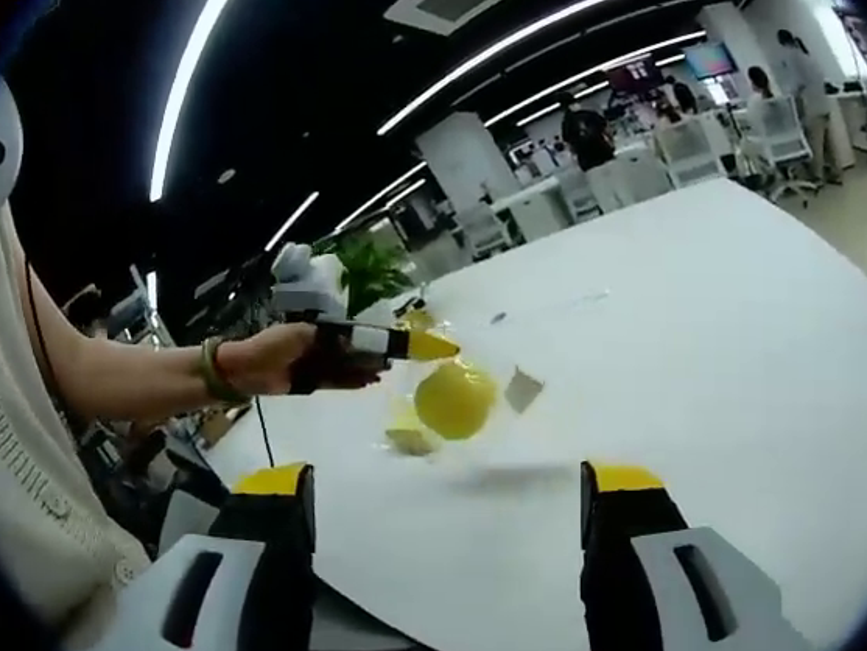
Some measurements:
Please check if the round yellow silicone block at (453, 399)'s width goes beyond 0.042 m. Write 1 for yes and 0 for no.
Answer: 1
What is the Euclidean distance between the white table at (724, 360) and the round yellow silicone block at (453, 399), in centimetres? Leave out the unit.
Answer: 30.6
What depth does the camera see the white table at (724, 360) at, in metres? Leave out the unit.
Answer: 0.267
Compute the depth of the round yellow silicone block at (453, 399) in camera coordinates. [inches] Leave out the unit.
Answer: 12.1
